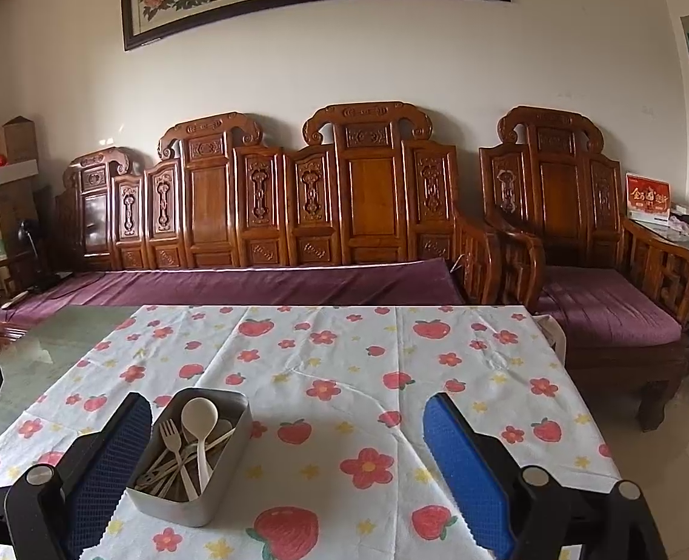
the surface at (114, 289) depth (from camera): 139 cm
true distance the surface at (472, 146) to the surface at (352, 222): 61 cm
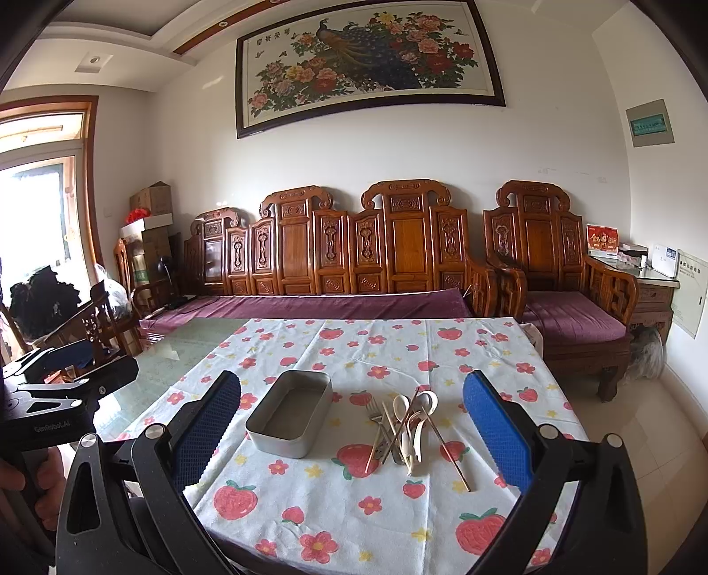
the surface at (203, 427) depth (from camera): 8 cm
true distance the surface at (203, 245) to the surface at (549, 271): 243 cm
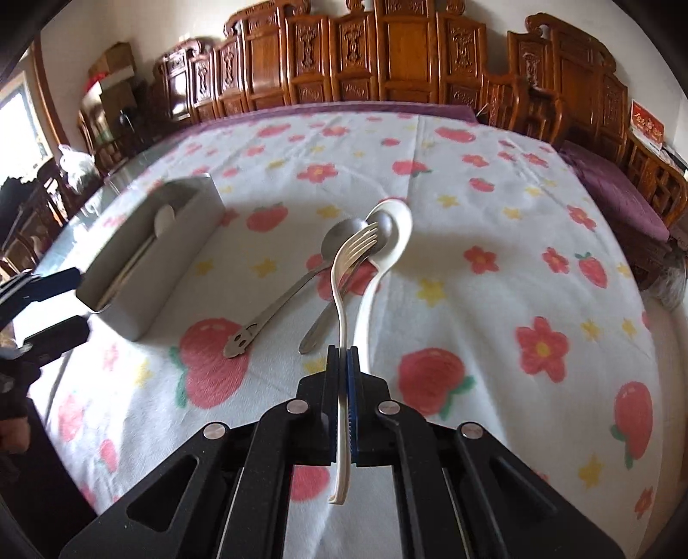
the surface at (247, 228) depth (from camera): 28 cm
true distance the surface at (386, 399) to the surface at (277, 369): 11 cm
